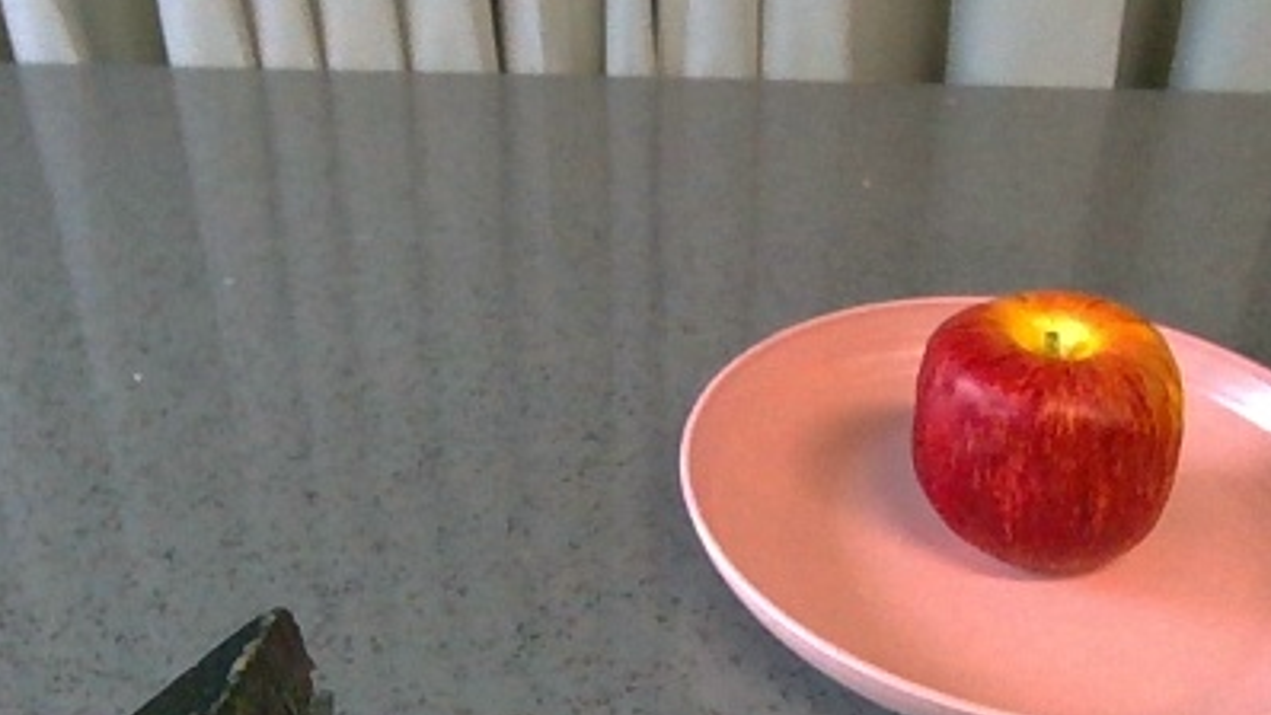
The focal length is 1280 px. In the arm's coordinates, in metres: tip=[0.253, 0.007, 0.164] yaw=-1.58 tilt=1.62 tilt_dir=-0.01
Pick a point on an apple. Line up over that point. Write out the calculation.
Apple: at (1052, 429)
Spot straight below the gripper: below the image
Gap right in the image: about 0.075 m
Gap up in the image: about 0.180 m
Image right, in the arm's axes = (cos(yaw), sin(yaw)) = (cos(-1.58), sin(-1.58)) = (-0.009, -1.000)
Image up, in the arm's axes = (-sin(yaw), cos(yaw)) = (1.000, -0.009)
Move = gap right * image right + gap up * image up = 0.075 * (-0.009, -1.000) + 0.180 * (1.000, -0.009) = (0.179, -0.077) m
Target = tip + move = (0.253, 0.007) + (0.179, -0.077) = (0.432, -0.070) m
Length of the move = sqrt(0.179^2 + (-0.077)^2) = 0.195 m
Lined up already (within 0.02 m)? 0.195 >= 0.02, so no
